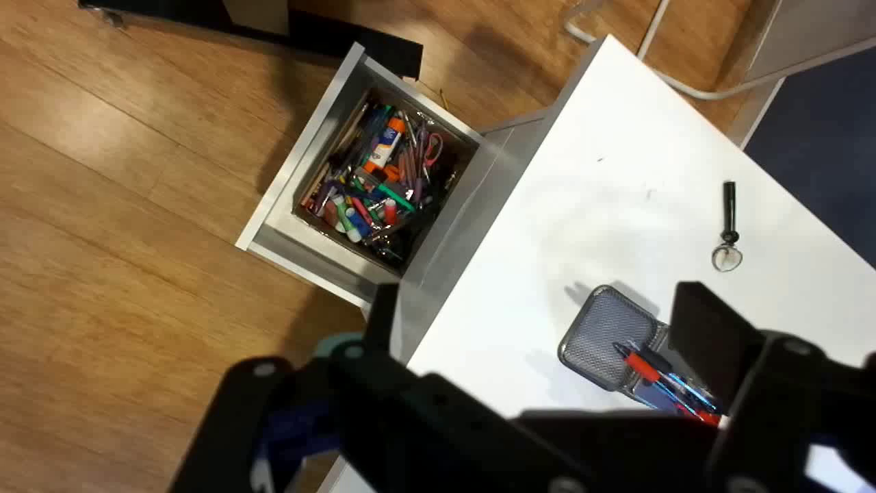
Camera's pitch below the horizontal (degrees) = 74
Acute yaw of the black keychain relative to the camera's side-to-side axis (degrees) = 89
